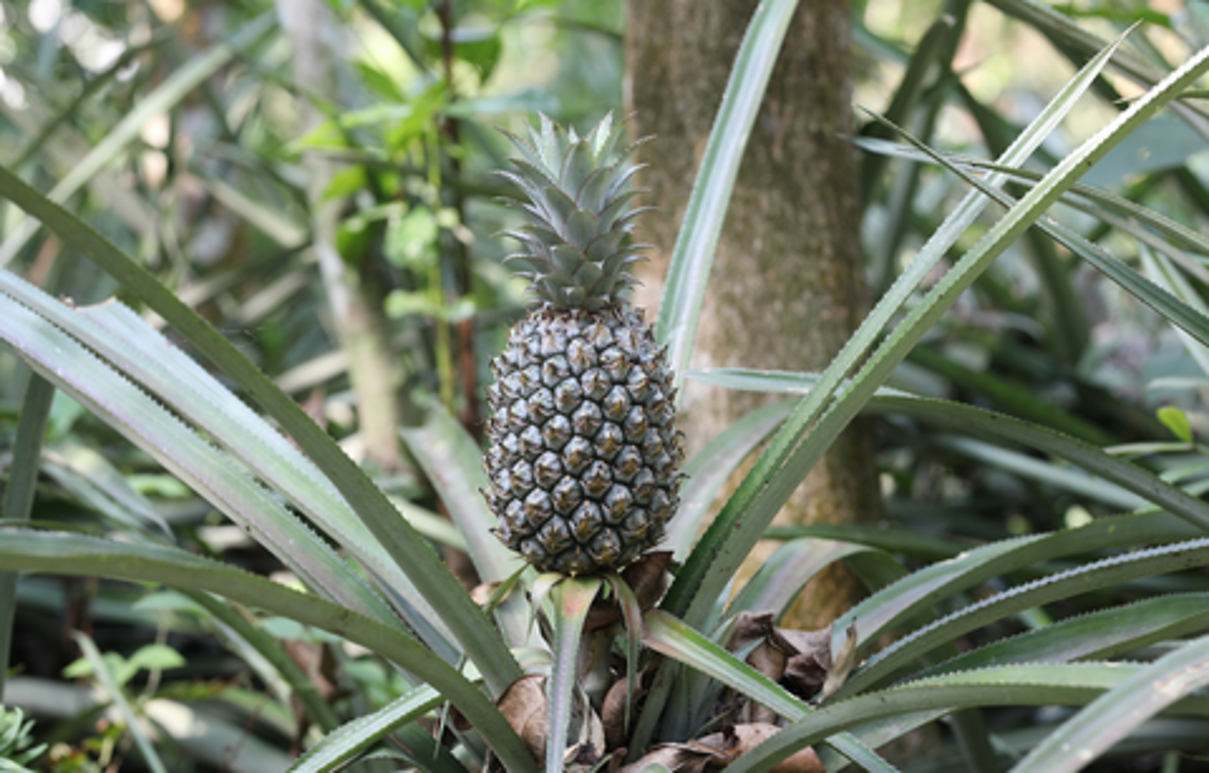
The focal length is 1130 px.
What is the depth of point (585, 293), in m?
0.717
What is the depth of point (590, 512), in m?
0.678
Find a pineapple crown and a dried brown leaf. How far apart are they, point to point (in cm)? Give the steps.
Pineapple crown: pixel (575, 215), depth ≈ 69.7 cm
Dried brown leaf: pixel (527, 713), depth ≈ 65.3 cm
Gap in the image plane ≈ 29.7 cm
Depth gap = 69.7 − 65.3 = 4.4 cm
Straight-line distance = √(gap in the image plane² + depth gap²) = √(29.7² + 4.4²) = 30.0 cm
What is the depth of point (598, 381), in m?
0.685
